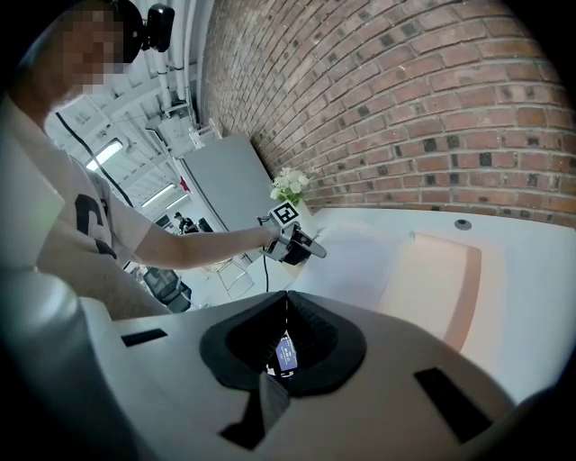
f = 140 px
Prompt: Depth-wise, how much farther is point column 315, row 233 than point column 381, row 280 (m)? Number only.
Response: 0.325

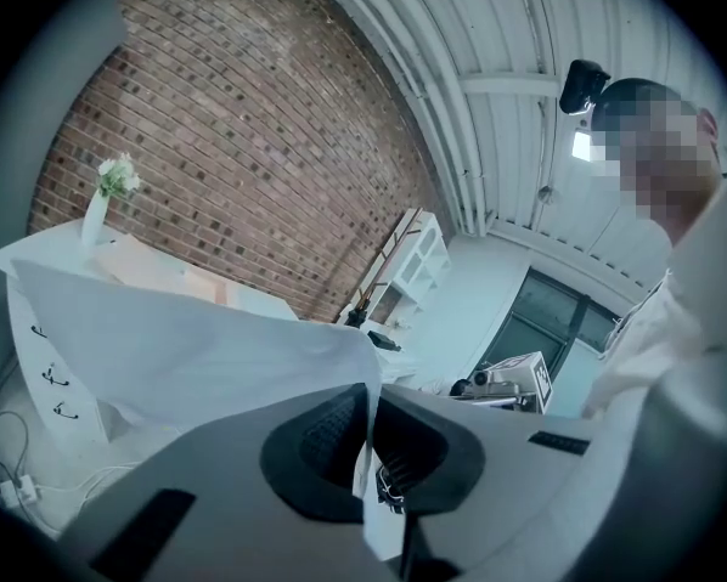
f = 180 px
Prompt: Depth-wise, how much farther is point column 286, row 288 than point column 303, row 145 (m)? Number only.
Response: 0.340

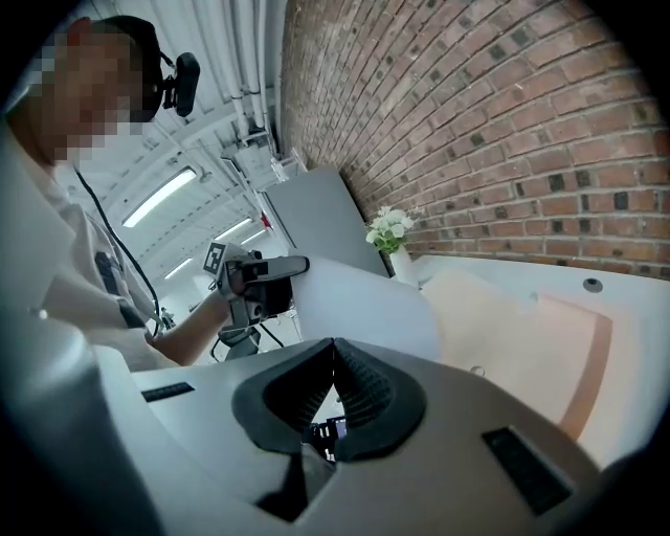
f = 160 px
Prompt: Depth-wise, how much farther is point column 362, row 157 than point column 243, row 292 (m)? Number only.
Response: 0.566

